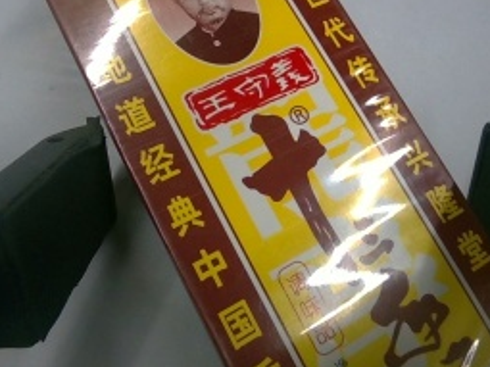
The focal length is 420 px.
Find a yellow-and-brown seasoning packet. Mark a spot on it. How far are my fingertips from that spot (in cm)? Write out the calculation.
Where the fingertips would meet: at (283, 149), depth ≈ 10.8 cm
Yellow-and-brown seasoning packet: at (291, 175), depth ≈ 8.2 cm
Forward = object depth − fingertip depth = 8.2 − 10.8 = -2.6 cm
Right of the fingertips ≈ 0.0 cm
Down from the fingertips ≈ 0.6 cm
Distance = √(forward² + right² + down²) = √((-2.6)² + 0.0² + 0.6²) = 2.7 cm
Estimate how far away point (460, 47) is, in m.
0.130
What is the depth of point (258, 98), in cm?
8.6
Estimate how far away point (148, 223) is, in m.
0.099
